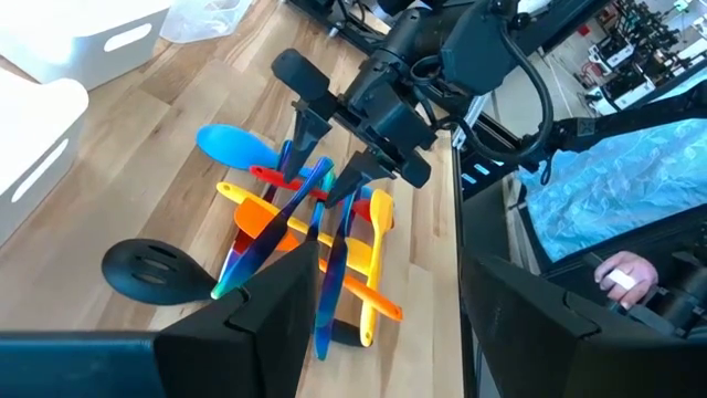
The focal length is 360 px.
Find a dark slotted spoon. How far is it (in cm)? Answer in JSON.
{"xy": [149, 269], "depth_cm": 30.0}
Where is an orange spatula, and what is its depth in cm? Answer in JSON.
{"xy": [265, 219], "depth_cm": 36.6}
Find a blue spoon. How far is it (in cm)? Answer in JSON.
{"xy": [227, 143], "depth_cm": 41.6}
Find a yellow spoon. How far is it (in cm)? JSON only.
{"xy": [379, 217], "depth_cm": 43.2}
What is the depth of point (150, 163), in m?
0.36
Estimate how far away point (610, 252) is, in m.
1.97
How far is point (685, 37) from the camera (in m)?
3.57
